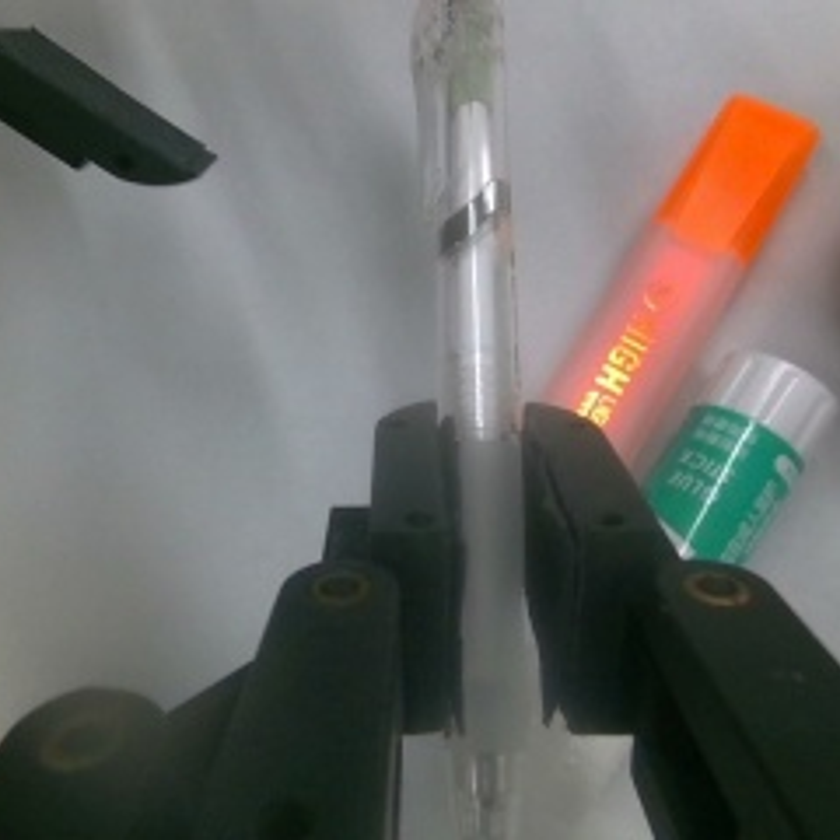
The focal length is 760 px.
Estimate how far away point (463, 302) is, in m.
0.09
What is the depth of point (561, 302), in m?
0.18
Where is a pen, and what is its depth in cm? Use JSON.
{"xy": [491, 638], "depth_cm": 8.6}
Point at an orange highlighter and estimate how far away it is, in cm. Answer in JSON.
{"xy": [617, 383], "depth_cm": 16.2}
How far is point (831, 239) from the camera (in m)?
0.18
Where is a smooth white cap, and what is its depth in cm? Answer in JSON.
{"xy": [761, 386], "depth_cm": 14.8}
